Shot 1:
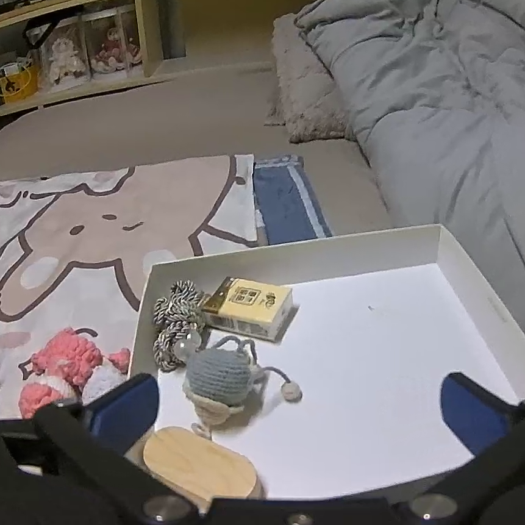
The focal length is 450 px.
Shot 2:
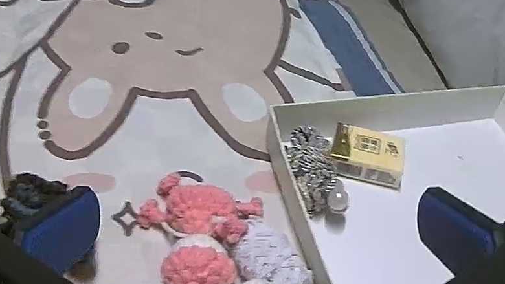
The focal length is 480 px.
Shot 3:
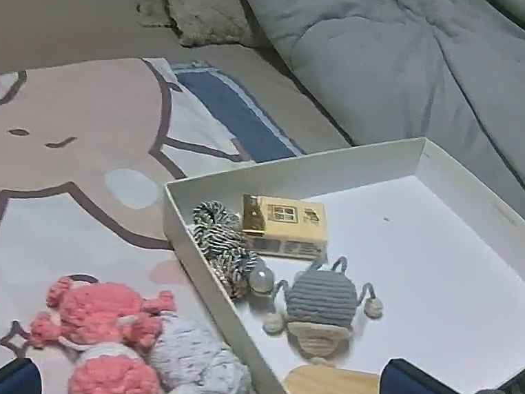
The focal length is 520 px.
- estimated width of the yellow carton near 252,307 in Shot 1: 55 millimetres
